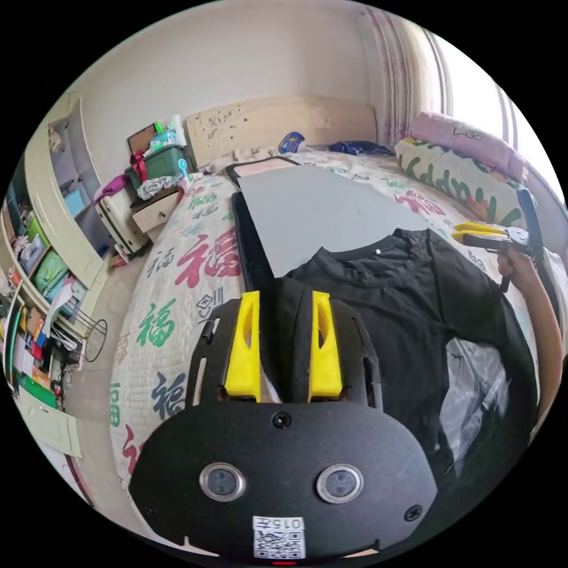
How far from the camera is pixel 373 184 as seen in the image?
38.94 inches

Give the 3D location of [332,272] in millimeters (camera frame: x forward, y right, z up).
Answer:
(434, 120, 48)

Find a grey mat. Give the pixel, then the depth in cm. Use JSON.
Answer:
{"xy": [307, 213], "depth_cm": 71.5}

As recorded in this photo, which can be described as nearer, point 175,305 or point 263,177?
point 175,305

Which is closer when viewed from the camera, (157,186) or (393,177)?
(393,177)

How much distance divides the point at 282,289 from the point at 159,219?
2.43 meters

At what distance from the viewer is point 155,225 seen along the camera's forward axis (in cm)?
182.2

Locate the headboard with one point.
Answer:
[284,127]

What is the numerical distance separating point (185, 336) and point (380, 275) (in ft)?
1.91

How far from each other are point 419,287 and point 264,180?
130.4cm

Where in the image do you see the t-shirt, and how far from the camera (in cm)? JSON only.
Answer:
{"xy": [408, 296], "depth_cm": 37.4}

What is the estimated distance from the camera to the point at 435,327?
306 mm

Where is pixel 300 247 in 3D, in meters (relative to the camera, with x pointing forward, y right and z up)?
(0.560, 0.043, 0.146)

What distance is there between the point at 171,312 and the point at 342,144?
3085 mm

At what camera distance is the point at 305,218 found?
689mm

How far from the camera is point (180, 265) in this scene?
0.64 m

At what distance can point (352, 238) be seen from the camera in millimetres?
567

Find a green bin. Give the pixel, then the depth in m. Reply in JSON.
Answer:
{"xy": [163, 165], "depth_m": 1.593}

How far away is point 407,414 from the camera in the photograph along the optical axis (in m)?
0.22

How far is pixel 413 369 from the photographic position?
0.27 meters

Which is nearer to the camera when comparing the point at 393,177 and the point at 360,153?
the point at 393,177

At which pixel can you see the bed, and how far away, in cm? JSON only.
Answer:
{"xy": [177, 266], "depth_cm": 63.7}
